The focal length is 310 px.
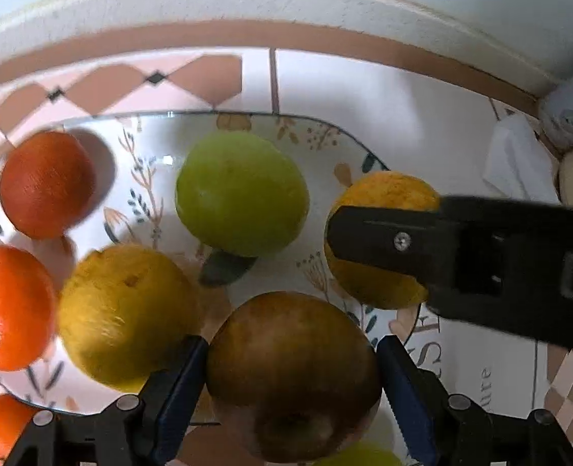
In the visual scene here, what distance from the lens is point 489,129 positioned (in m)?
0.240

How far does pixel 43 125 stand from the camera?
0.164 meters

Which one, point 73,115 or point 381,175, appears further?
point 73,115

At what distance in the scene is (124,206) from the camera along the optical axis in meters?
0.157

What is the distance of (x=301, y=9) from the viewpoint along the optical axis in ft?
0.671

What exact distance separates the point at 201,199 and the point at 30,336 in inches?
4.10

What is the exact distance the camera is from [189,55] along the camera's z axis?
195 mm

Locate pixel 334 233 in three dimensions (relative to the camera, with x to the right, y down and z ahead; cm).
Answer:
(1.7, 0.0, 10.7)

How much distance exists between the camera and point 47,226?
117mm

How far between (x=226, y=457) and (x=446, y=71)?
0.358 metres

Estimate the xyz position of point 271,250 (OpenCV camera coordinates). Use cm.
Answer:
(-0.7, 0.7, 13.4)

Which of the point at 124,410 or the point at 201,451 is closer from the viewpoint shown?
the point at 124,410

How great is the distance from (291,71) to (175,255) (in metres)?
0.152

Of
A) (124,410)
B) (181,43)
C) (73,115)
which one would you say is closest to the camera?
(124,410)

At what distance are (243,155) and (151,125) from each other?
0.071 meters

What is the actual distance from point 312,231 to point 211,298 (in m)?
0.066

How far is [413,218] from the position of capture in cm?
7.9

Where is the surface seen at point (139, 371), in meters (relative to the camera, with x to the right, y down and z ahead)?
(-0.055, 0.051, 0.099)

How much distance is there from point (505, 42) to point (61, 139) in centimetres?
38.3

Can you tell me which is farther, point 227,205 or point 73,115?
point 73,115

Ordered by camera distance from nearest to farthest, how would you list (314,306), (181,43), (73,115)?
(314,306), (73,115), (181,43)

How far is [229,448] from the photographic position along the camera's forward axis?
14.5 centimetres

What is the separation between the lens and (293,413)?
7.8cm
